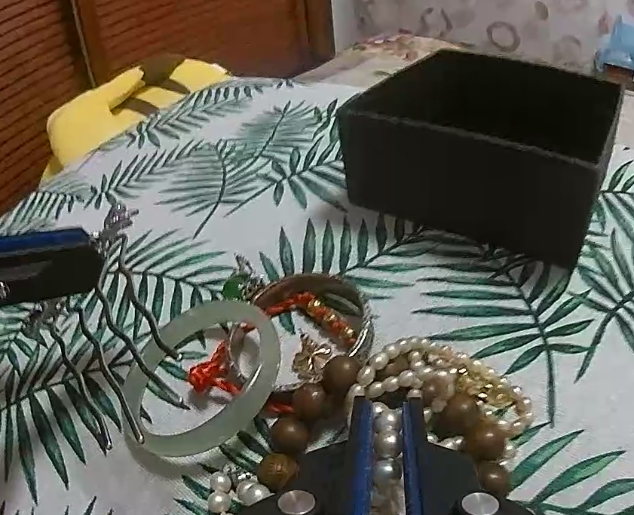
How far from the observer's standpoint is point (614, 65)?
1.457 m

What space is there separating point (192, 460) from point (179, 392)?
33 mm

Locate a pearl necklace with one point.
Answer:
(435, 370)

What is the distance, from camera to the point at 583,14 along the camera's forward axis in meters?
1.539

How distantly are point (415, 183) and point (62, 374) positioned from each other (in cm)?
19.4

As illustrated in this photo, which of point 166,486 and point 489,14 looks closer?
point 166,486

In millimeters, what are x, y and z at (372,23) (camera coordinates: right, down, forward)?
(241, -1199, 2153)

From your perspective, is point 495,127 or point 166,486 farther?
point 495,127

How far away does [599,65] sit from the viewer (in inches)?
59.85

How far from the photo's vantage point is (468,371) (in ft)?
0.503

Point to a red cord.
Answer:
(313, 309)

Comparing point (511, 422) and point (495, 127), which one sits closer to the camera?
point (511, 422)

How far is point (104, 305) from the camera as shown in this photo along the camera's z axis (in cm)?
22.2

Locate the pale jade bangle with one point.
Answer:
(200, 385)

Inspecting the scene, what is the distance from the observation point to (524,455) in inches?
5.18

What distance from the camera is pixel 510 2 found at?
1695 millimetres

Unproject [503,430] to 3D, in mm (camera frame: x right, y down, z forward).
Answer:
(59, 55, 133)

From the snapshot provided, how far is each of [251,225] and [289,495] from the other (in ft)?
0.634

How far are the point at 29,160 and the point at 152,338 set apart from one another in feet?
2.711

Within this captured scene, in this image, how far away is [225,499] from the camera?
137 mm
